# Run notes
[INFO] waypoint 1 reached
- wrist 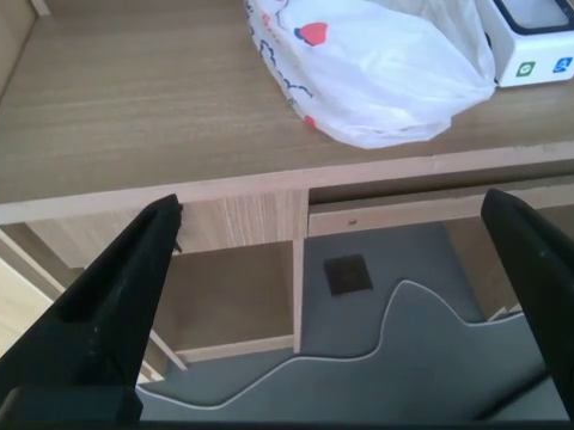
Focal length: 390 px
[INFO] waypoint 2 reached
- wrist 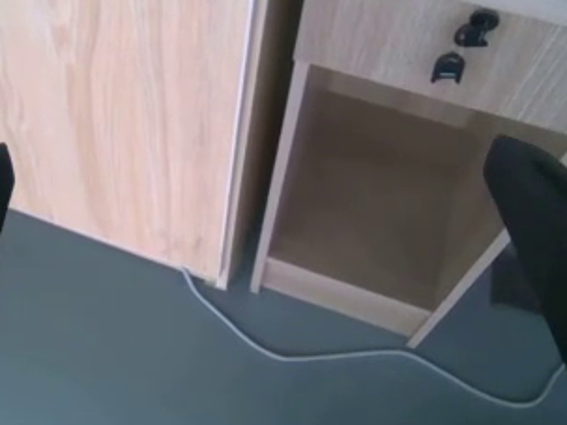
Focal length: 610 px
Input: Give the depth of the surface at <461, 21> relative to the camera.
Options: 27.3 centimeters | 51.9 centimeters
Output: 51.9 centimeters
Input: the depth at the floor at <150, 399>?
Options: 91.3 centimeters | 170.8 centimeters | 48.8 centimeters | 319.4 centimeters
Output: 91.3 centimeters
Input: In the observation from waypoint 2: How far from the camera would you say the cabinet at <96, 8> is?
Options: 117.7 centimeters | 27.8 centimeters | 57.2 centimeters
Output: 57.2 centimeters
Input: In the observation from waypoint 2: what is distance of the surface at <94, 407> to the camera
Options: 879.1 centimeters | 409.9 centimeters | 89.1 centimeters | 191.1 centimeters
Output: 89.1 centimeters
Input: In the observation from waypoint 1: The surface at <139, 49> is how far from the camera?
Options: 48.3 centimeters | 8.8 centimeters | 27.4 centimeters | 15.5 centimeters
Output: 48.3 centimeters
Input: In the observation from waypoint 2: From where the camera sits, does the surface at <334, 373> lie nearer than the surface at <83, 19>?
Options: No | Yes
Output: No
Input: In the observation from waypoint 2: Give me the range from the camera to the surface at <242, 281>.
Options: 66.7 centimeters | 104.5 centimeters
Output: 104.5 centimeters
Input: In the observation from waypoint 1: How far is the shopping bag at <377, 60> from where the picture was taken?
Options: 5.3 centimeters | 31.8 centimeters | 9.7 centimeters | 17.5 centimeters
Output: 31.8 centimeters
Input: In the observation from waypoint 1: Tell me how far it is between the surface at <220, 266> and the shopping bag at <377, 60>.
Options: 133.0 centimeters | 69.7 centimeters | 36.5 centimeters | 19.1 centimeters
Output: 69.7 centimeters
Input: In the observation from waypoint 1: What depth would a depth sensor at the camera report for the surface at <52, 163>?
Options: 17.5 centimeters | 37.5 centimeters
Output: 37.5 centimeters
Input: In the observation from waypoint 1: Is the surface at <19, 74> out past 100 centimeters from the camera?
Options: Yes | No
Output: No
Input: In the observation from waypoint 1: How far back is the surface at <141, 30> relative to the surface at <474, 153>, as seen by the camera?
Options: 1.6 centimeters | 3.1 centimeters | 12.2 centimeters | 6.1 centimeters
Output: 12.2 centimeters
